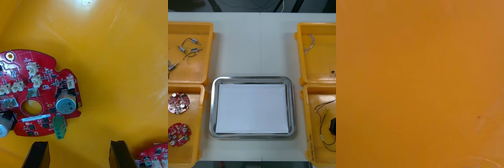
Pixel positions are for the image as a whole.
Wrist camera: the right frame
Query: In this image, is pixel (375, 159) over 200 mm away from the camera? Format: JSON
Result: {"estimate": false}
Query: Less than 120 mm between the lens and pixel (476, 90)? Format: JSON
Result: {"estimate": true}
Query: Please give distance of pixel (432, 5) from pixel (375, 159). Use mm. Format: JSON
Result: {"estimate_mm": 46}
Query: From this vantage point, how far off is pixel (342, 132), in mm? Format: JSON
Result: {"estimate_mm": 86}
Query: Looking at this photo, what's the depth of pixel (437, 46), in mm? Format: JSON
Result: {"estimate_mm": 83}
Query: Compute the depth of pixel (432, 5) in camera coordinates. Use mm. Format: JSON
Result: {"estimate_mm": 81}
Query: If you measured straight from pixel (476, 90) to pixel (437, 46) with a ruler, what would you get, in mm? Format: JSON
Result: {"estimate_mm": 16}
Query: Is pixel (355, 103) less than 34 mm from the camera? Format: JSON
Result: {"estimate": false}
